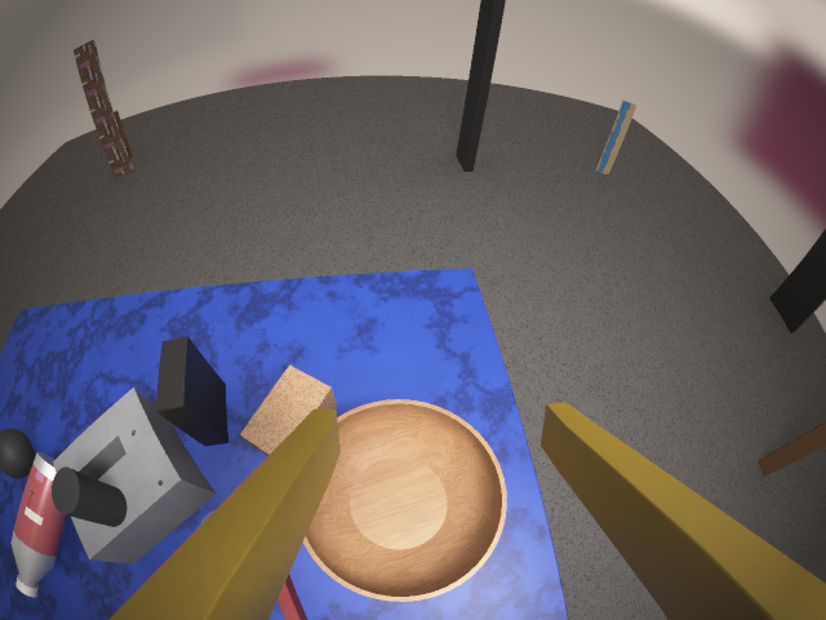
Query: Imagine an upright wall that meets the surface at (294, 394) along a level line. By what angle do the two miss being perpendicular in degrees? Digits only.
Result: 0
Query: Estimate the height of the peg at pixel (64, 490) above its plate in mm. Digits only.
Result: 61
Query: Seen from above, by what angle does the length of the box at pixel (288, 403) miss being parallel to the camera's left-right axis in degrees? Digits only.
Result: 65
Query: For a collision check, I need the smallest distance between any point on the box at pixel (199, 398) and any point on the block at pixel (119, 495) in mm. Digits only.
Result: 20
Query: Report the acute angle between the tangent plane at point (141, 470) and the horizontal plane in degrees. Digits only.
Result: 0
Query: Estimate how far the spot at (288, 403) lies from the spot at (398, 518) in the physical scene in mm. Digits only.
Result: 144
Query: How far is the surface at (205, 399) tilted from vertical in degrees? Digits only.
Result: 0
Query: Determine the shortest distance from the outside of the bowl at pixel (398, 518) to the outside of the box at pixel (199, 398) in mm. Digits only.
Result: 94
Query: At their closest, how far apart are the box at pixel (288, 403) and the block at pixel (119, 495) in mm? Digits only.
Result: 65
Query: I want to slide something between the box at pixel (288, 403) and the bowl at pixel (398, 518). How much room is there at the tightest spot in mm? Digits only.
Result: 14
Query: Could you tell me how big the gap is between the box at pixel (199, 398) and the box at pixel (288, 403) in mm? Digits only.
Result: 31
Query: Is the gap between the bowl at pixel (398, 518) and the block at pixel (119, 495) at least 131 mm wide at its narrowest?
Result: Nope
